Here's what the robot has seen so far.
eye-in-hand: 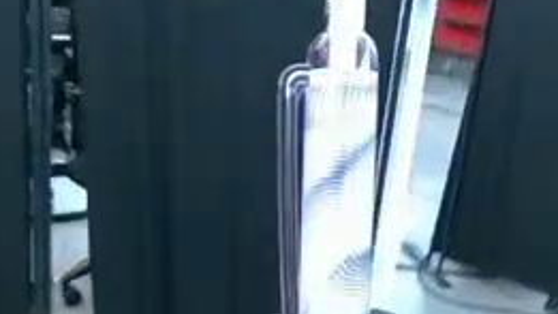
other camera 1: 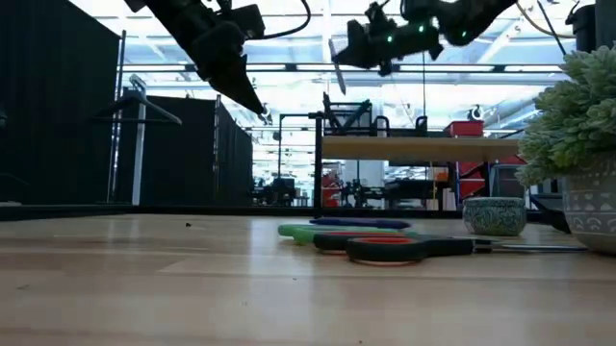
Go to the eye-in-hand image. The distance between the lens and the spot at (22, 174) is 4.3 ft.
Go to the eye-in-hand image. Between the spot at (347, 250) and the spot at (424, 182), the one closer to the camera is the spot at (347, 250).
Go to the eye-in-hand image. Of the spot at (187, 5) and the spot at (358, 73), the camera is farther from the spot at (187, 5).
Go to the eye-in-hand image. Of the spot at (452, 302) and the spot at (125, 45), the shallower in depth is the spot at (125, 45).
